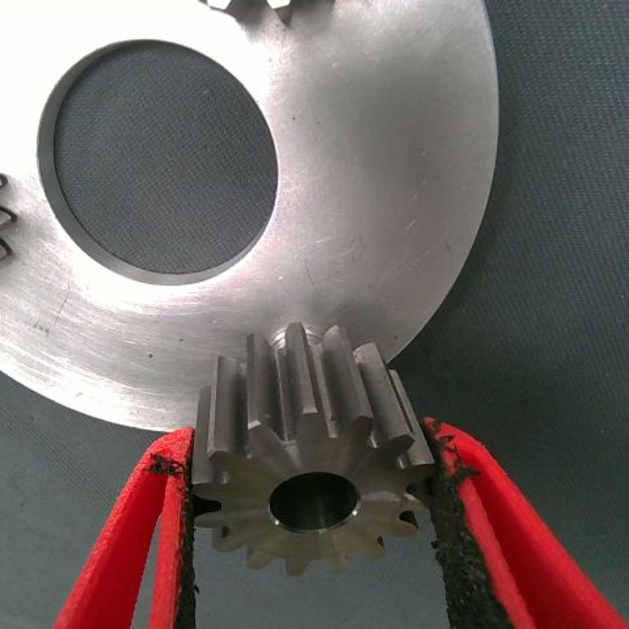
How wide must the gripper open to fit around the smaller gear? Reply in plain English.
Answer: 39 millimeters, roughly.
